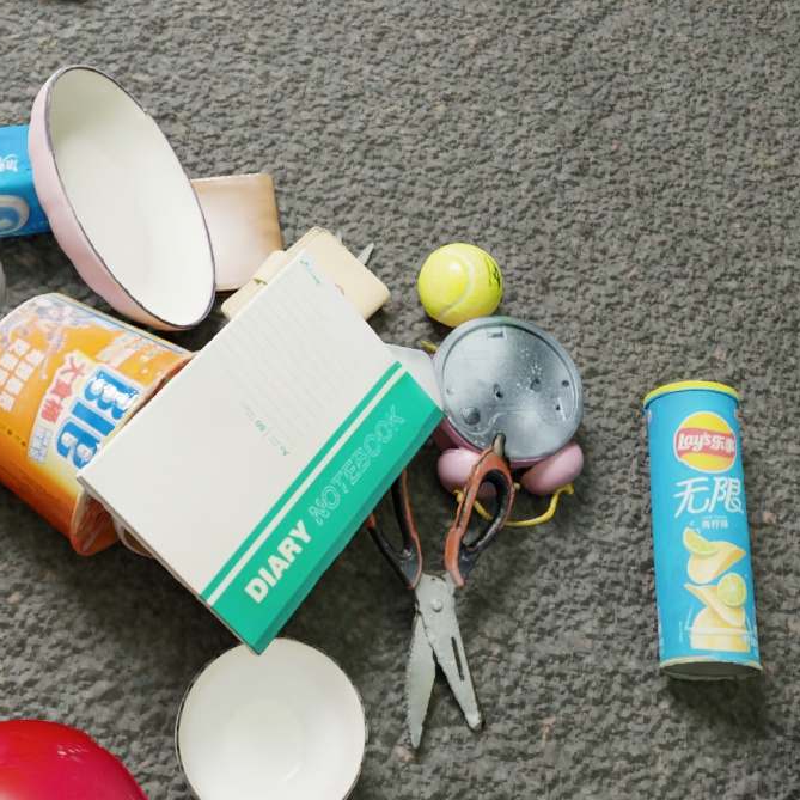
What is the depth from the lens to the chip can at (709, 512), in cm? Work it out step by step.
Opposite edges: (685, 381), (711, 680)
True size across the line of sight ~ 22.1 cm
Apparent size = sqrt((711 - 685)**2 + (680 - 381)**2) = 300 px
Focal length ~ 1100 px
Depth = focal length * true size / apparent size = 1100 * 22.1 / 300 = 81.0 cm
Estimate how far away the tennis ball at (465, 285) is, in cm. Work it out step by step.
Opposite edges: (417, 285), (503, 285)
True size across the line of sight ~ 6.7 cm
Apparent size = 503 - 417 = 86 px
Depth = focal length * true size / apparent size = 1100 * 6.7 / 86 = 85.7 cm
